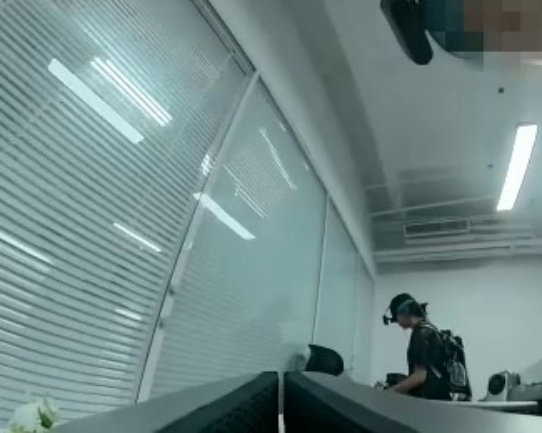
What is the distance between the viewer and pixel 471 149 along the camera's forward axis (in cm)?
235.8

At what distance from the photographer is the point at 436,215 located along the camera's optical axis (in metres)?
3.246

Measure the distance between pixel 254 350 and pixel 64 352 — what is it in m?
0.721

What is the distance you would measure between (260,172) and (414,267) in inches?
131.80

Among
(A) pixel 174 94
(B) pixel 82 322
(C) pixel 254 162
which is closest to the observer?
(B) pixel 82 322

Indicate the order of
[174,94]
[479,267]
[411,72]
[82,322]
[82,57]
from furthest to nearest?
[479,267] > [411,72] > [174,94] > [82,57] > [82,322]

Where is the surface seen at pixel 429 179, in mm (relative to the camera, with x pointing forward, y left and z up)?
(2861, -1972, 512)

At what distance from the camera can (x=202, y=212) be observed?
843 mm

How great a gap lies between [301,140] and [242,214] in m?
0.855

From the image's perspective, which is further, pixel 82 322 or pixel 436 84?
pixel 436 84

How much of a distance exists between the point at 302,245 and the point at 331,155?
1051 mm

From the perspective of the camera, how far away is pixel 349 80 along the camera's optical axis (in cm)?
229.4

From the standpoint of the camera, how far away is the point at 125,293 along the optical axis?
571 mm

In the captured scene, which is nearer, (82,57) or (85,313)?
(85,313)

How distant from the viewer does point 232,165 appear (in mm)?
1031

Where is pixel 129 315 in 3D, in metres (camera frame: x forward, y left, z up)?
(0.563, 0.366, -0.246)

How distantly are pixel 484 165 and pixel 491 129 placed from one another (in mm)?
529

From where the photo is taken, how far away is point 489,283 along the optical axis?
2810 millimetres

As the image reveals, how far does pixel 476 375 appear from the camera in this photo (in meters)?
2.249

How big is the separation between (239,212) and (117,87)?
0.612 meters

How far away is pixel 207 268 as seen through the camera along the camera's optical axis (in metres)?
0.822

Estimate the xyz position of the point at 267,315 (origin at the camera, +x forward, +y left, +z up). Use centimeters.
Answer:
(107.4, 1.6, -44.7)

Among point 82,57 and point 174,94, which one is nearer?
point 82,57
